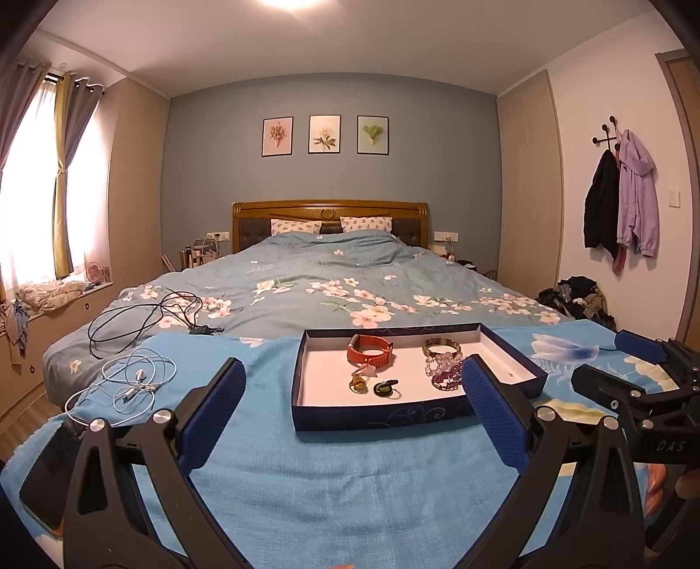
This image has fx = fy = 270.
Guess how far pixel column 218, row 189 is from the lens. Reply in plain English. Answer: Its depth is about 228 cm.
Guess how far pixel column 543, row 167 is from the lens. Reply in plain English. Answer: Its depth is about 168 cm.
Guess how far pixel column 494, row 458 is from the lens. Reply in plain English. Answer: Its depth is about 18 cm.
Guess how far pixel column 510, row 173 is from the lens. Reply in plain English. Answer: Its depth is about 217 cm.
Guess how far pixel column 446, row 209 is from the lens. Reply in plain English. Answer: Its depth is about 242 cm.
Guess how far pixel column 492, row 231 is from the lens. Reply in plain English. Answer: Its depth is about 248 cm.
